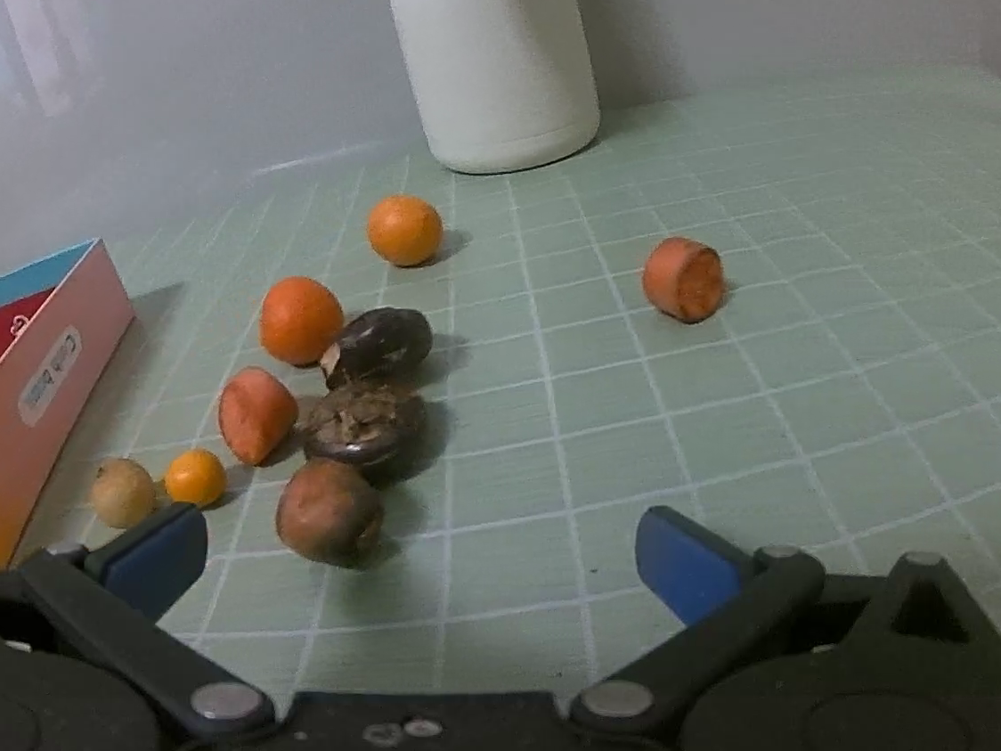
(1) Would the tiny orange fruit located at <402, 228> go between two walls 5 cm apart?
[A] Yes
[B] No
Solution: [A] Yes
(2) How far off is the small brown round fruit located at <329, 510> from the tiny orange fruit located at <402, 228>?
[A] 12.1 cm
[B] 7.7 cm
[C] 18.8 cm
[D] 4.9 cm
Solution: [C] 18.8 cm
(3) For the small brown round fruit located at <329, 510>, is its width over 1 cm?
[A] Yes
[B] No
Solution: [A] Yes
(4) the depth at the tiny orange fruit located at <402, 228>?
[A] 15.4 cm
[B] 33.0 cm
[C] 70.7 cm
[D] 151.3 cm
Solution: [B] 33.0 cm
